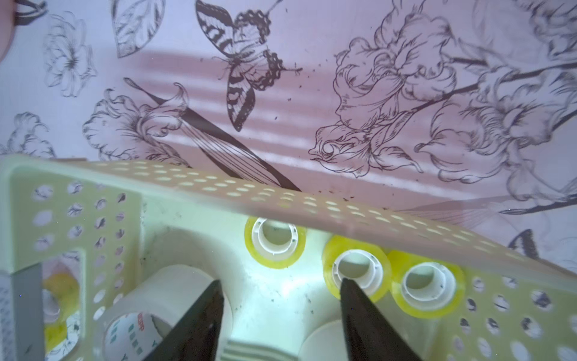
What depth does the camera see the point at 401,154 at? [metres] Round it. 0.15 metres
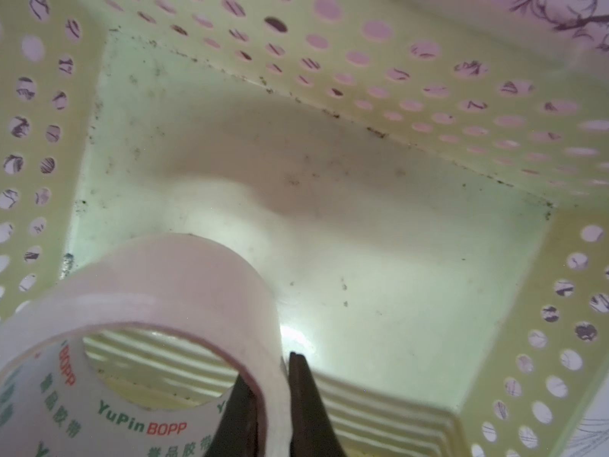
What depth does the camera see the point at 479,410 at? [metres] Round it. 0.18 metres
